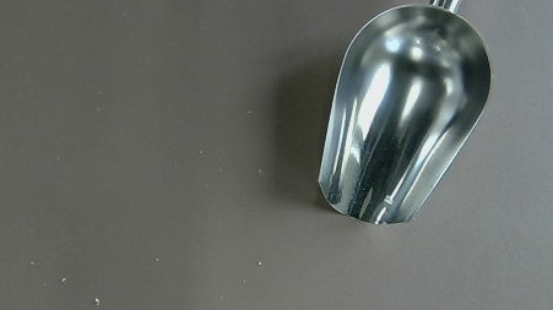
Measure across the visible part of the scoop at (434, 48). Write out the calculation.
Actual span ≈ 8.5 cm
Edge pixels: (362, 28), (488, 63)
Span in the image = √((488 - 362)² + (63 - 28)²) = 131 px
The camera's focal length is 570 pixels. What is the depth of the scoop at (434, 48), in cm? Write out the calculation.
Distance from the camera = focal length · actual span / span in the image = 570 · 8.5 / 131 = 37.0 cm
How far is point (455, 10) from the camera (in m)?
0.378
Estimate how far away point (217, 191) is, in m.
0.398
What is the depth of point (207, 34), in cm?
40.8
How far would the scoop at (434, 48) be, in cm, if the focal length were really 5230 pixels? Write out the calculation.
Distance from the camera = focal length · actual span / span in the image = 5230 · 8.5 / 131 = 339.4 cm
